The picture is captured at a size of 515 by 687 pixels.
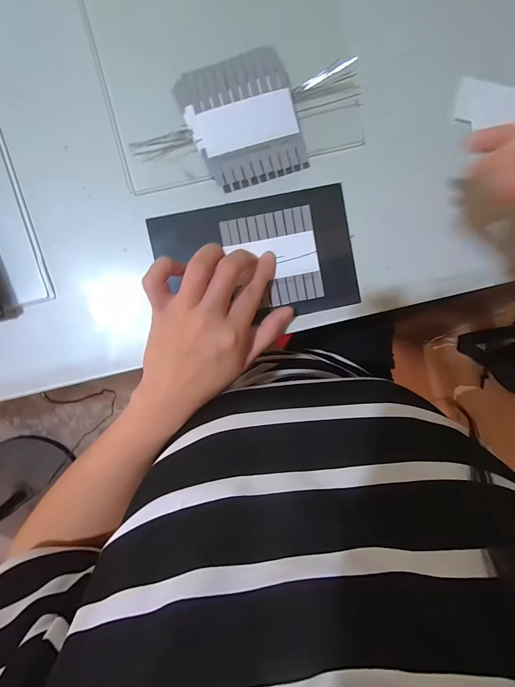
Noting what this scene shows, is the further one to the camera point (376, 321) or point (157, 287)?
point (376, 321)

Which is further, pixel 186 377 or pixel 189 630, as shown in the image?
pixel 186 377

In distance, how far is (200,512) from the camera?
18.5cm

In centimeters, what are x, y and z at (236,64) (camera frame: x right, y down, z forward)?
(-1.6, -22.3, 23.9)

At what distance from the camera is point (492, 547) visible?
152mm

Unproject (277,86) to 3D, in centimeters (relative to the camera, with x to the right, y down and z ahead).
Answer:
(1.6, -20.8, 24.2)

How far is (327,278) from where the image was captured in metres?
0.27

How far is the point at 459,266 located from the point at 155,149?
28.1cm

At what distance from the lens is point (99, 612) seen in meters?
0.16

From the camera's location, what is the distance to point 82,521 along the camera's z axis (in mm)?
256

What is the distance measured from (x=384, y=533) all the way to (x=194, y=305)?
0.18 m

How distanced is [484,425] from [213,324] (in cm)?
55.1

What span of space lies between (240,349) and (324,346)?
31.3cm

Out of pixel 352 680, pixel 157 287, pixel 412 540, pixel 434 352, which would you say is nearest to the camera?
pixel 352 680

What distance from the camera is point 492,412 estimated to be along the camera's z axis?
523mm

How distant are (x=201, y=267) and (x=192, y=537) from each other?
0.17 metres

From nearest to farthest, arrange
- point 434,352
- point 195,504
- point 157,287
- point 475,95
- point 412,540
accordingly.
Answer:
1. point 412,540
2. point 195,504
3. point 157,287
4. point 475,95
5. point 434,352

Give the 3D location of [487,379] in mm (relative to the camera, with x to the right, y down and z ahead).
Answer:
(410, 64, 534)

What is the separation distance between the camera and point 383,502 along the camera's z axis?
0.594 ft

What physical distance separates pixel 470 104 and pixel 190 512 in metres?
0.39

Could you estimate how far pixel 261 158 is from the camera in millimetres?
247

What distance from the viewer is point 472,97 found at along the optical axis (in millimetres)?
260
